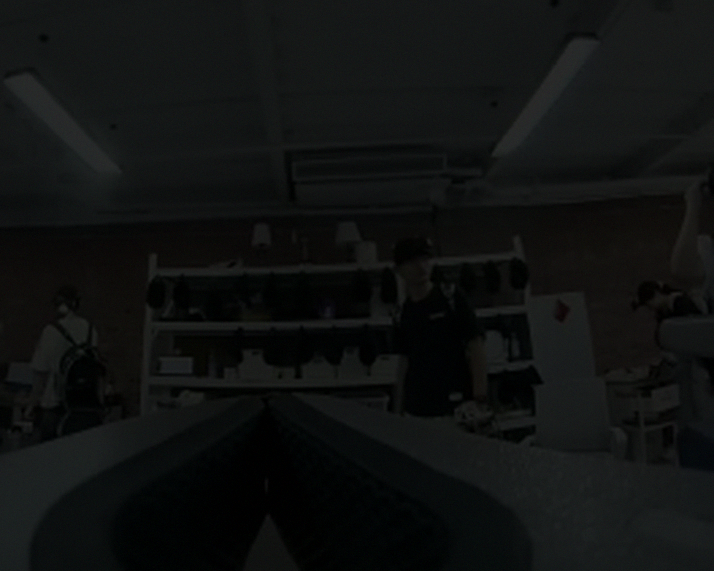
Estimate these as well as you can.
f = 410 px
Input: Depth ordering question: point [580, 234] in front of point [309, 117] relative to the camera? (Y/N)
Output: N
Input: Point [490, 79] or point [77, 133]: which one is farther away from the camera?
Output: From the camera's viewpoint, the farther of point [490, 79] and point [77, 133] is point [490, 79].
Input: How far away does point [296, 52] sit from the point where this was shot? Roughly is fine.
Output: From the viewpoint of this photo, point [296, 52] is 2.2m away.
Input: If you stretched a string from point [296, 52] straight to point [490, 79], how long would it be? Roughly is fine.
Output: From point [296, 52] to point [490, 79] it is 1.4m.
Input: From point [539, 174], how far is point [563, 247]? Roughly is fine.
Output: distance from point [539, 174] to point [563, 247] is roughly 0.8m
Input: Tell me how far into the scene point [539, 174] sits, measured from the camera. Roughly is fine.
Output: The z-distance from the camera to point [539, 174] is 4.3m.
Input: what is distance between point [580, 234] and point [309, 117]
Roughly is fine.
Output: The distance separating point [580, 234] and point [309, 117] is roughly 3.1m.
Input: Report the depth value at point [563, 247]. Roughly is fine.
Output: In camera coordinates, point [563, 247] has a depth of 4.2m.
